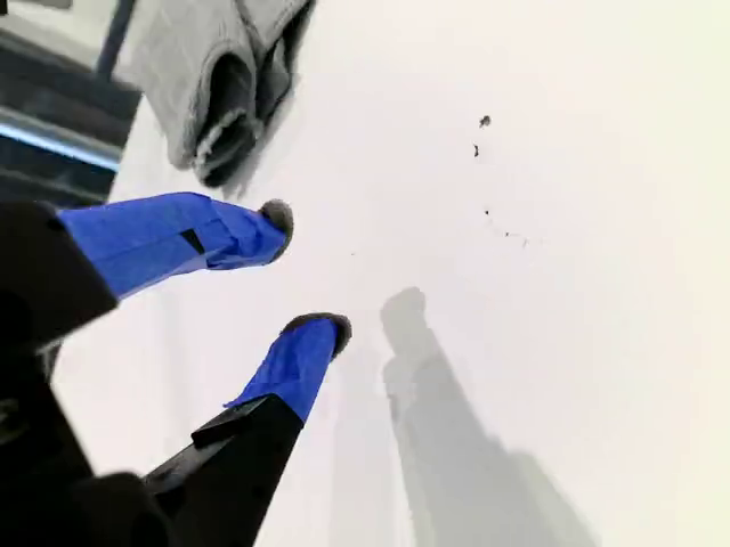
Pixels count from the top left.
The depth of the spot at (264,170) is 26.3 centimetres.
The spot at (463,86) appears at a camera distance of 15.8 centimetres.
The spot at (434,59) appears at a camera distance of 17.2 centimetres.
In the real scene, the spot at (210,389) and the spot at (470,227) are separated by 18.2 centimetres, point to point.
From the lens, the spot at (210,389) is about 26.8 centimetres away.
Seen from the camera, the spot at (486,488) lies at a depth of 12.3 centimetres.
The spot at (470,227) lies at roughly 14.4 centimetres from the camera.
